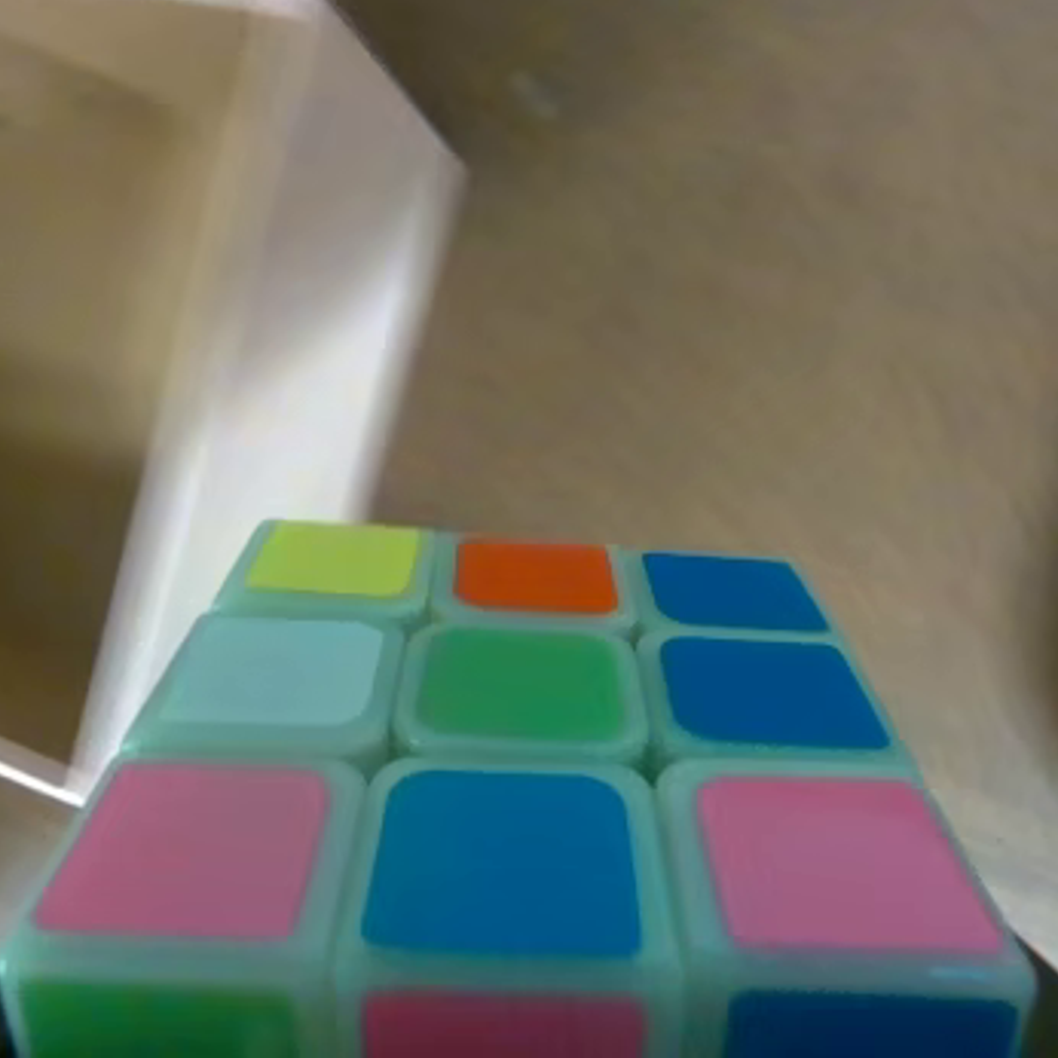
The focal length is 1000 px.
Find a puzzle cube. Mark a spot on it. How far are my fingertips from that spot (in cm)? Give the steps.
Where the fingertips would meet: at (472, 868), depth ≈ 9.5 cm
Puzzle cube: at (160, 961), depth ≈ 5.7 cm
Forward = object depth − fingertip depth = 5.7 − 9.5 = -3.8 cm
Right of the fingertips ≈ -1.8 cm
Down from the fingertips ≈ -0.8 cm
Total distance = √(forward² + right² + down²) = √((-3.8)² + (-1.8)² + (-0.8)²) = 4.3 cm
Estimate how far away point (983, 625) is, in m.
0.263
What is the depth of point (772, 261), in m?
0.282
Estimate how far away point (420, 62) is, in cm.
31.3
